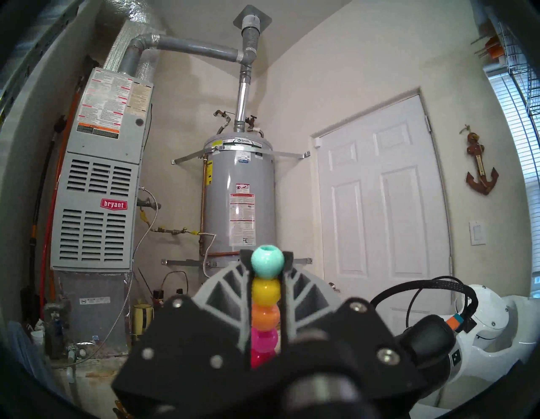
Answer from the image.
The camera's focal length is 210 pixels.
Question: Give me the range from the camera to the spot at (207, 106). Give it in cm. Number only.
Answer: 210.9

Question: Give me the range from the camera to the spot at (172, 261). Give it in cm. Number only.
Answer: 159.9

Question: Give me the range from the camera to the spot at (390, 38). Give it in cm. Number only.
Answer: 119.3

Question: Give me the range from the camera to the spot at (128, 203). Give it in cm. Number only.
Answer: 89.6

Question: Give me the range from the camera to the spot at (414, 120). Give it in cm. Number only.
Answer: 108.8

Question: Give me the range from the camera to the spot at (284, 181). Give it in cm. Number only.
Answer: 184.5

